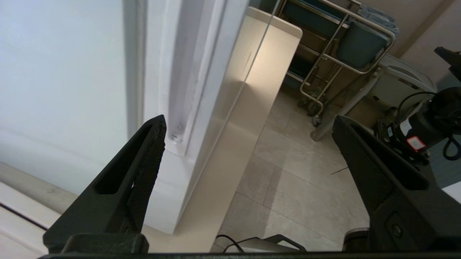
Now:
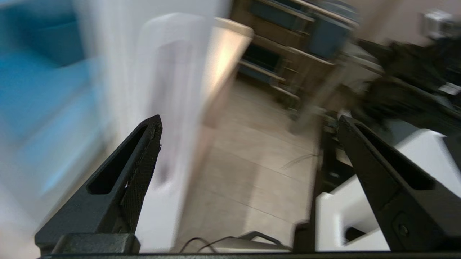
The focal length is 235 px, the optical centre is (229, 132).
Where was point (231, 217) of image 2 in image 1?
[252, 218]
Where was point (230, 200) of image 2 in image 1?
[252, 201]
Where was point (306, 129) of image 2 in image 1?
[327, 137]
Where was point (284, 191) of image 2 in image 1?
[305, 197]
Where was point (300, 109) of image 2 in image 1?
[322, 116]
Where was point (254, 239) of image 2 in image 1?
[280, 243]
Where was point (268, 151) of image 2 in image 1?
[290, 155]
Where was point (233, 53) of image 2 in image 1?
[286, 53]
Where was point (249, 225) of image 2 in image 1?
[270, 228]
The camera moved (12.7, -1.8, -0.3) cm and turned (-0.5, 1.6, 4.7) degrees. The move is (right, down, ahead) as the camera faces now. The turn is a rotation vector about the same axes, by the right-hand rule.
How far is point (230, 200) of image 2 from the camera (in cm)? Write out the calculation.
In image 1: (252, 201)
Lens distortion: small
Without the rotation = (252, 201) rotated by (0.5, -1.6, -4.7) degrees = (251, 197)
Shift in x = 251 − 230 = 21 px
Pixels from centre = 251 − 229 = 22 px
Depth = (focal length × move right − pixels from centre × move ahead) / shift = (235 × 12.7 − 22 × (-0.3)) / 21 = (2984.5 − (-6.6)) / 21 = 2991.1 / 21 = 142.4 cm
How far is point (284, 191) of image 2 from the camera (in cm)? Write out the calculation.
In image 1: (305, 197)
Lens distortion: small
Without the rotation = (305, 197) rotated by (0.5, -1.6, -4.7) degrees = (303, 188)
Shift in x = 303 − 284 = 19 px
Pixels from centre = 303 − 229 = 74 px
Depth = (focal length × move right − pixels from centre × move ahead) / shift = (235 × 12.7 − 74 × (-0.3)) / 19 = (2984.5 − (-22.2)) / 19 = 3006.7 / 19 = 158.2 cm
